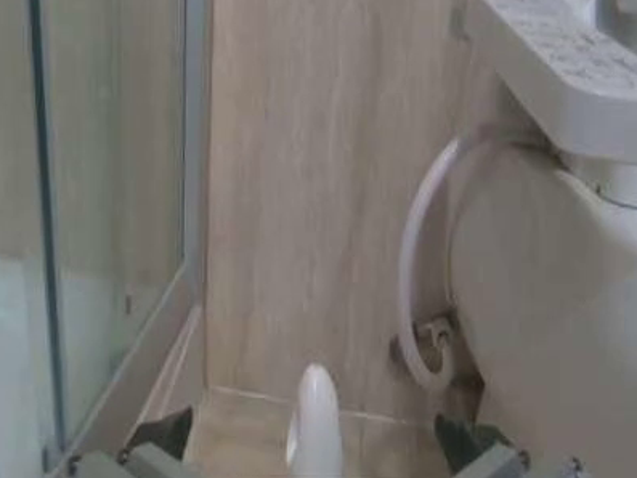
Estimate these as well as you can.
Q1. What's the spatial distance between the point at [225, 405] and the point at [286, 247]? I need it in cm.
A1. 19.5

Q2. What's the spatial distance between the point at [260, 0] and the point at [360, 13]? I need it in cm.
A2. 12.5

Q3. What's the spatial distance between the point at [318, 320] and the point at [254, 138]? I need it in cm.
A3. 21.0

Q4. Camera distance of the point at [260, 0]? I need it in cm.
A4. 66.0

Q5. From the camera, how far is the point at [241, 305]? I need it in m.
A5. 0.725

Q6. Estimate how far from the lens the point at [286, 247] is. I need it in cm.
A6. 71.1

